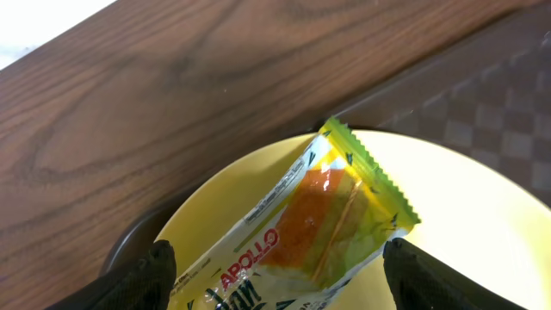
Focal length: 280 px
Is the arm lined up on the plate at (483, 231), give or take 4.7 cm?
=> no
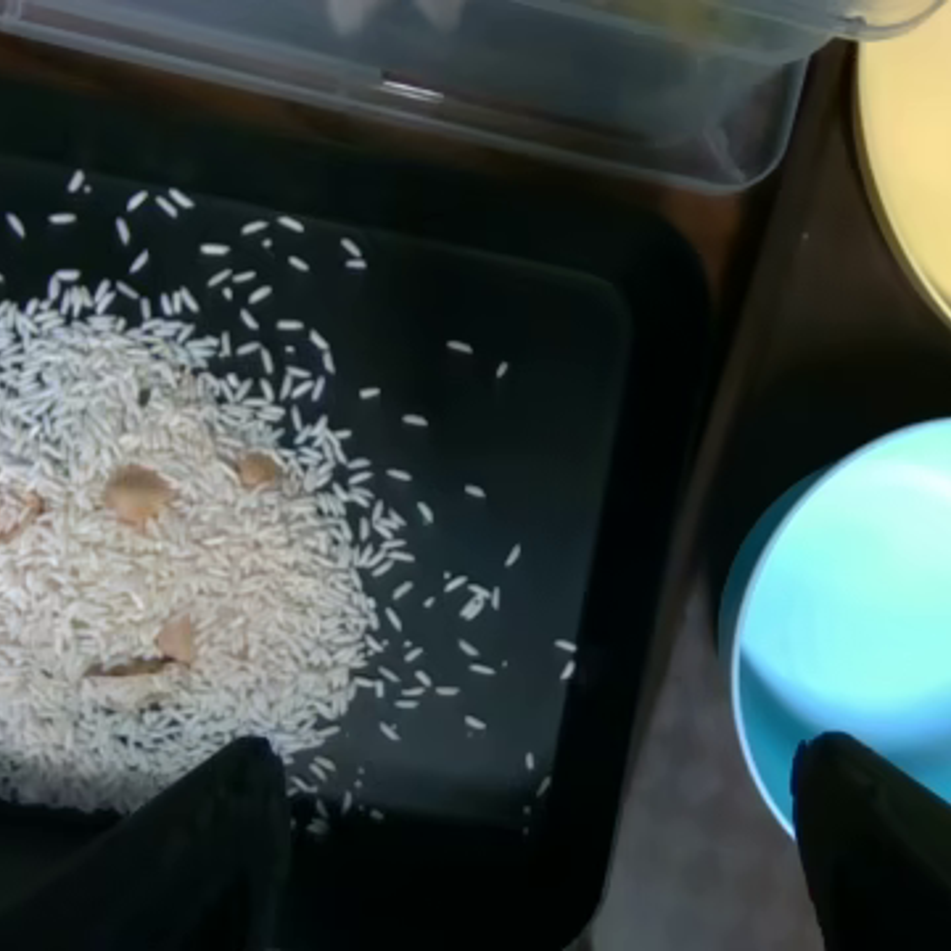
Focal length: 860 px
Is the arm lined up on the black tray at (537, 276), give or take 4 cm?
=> yes
